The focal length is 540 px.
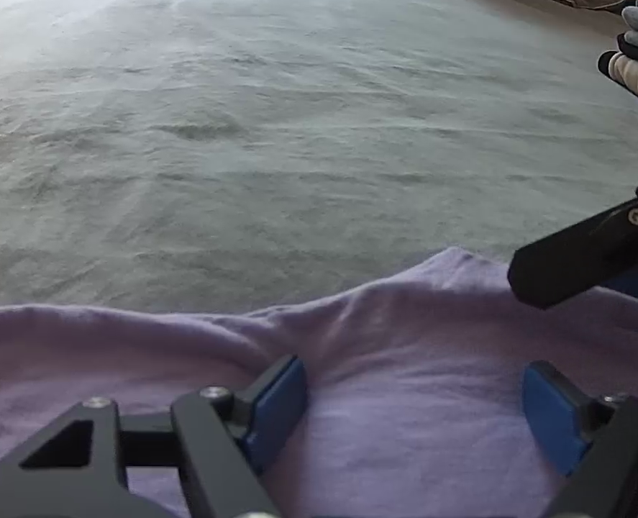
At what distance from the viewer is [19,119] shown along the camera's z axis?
11.53 inches

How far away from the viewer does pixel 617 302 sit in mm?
166

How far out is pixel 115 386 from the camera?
14.5cm

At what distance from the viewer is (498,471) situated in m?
0.131

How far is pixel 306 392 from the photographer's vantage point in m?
0.148

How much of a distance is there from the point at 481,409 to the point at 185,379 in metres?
0.086

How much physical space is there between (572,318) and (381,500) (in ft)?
0.302

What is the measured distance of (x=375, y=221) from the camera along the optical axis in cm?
23.1

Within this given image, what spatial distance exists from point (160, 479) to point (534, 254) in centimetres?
12.0

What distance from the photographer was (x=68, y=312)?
15.4 centimetres

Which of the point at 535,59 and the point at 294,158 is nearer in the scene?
the point at 294,158

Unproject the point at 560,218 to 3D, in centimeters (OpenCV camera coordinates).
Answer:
(11.7, -2.0, 24.4)

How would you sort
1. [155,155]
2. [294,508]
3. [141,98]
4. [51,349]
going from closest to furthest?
[294,508] < [51,349] < [155,155] < [141,98]

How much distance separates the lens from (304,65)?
15.48 inches

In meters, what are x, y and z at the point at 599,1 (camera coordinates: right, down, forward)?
(0.538, -0.517, 0.872)

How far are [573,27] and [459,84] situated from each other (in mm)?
432

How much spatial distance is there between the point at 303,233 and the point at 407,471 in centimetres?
11.4

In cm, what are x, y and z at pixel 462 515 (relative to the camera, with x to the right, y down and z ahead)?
(3.4, 6.5, 12.1)

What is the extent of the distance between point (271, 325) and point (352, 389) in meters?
0.031

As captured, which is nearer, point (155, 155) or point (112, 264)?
point (112, 264)

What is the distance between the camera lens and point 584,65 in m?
0.504

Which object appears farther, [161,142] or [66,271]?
[161,142]

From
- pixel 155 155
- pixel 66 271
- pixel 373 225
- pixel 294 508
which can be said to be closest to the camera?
pixel 294 508
